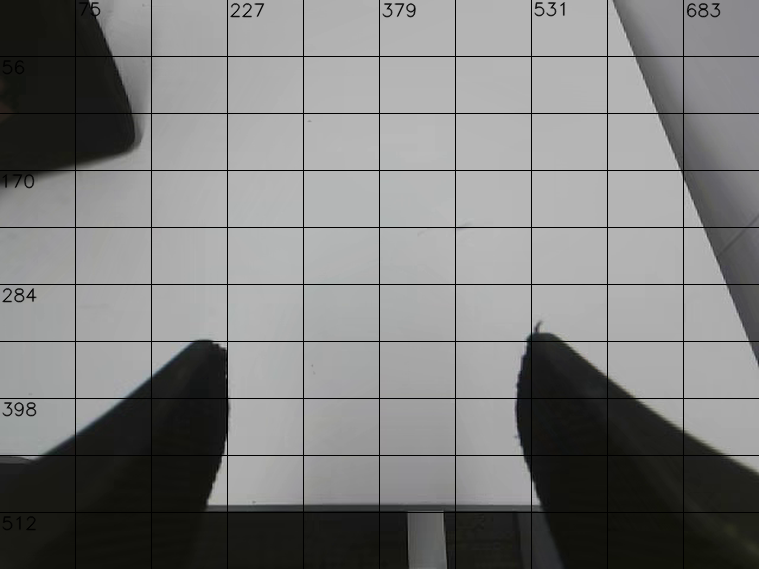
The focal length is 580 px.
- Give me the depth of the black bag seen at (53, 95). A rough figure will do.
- Estimated at 14 inches.
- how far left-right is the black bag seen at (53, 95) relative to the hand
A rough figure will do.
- It's 8 inches left.
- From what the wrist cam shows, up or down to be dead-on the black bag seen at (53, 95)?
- The answer is up.
